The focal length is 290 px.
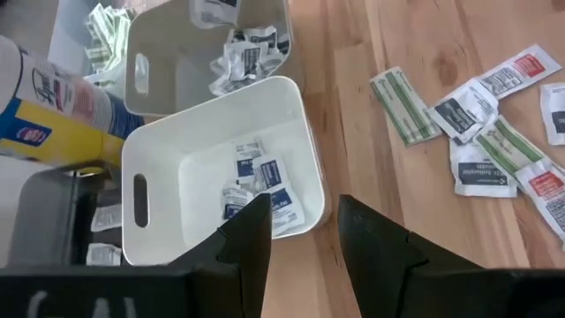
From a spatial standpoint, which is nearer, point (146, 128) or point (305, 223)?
point (305, 223)

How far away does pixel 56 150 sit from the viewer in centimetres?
28.9

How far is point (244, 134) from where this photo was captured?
1.098 feet

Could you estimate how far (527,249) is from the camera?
0.228 m

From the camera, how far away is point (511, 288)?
0.037m

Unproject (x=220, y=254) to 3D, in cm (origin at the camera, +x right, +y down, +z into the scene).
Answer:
(-1.4, 2.0, 6.2)

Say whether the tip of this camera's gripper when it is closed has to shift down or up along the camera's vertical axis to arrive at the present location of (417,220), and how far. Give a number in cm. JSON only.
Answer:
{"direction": "down", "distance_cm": 3.5}

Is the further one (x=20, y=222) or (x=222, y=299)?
(x=20, y=222)

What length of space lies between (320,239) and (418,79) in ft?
0.631

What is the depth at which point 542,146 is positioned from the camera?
24.1 cm

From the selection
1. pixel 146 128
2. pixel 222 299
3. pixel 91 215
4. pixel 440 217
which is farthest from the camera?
pixel 91 215

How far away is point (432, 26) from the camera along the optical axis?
11.88 inches

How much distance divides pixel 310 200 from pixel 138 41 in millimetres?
282

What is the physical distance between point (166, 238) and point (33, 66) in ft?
0.668

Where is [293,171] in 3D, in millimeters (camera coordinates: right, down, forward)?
(10, 11, 302)

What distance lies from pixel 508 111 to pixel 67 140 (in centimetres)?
42.6

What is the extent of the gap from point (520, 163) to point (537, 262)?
8.0cm

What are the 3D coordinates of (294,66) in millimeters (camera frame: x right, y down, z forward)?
(10, -93, 282)

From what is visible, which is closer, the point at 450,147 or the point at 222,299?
the point at 222,299

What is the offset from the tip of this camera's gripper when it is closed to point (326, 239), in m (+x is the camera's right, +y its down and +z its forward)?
(0.031, 0.059, 0.174)

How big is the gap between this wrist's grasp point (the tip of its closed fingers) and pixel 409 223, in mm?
188

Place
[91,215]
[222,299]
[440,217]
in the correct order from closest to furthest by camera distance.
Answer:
1. [222,299]
2. [440,217]
3. [91,215]

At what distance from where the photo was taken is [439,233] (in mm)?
251

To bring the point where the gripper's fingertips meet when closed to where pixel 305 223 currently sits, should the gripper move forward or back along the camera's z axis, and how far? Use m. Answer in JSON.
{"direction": "forward", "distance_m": 0.173}

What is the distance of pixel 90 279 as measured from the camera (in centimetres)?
3.3

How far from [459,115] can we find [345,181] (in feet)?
0.405

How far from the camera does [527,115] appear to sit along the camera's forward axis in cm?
25.0
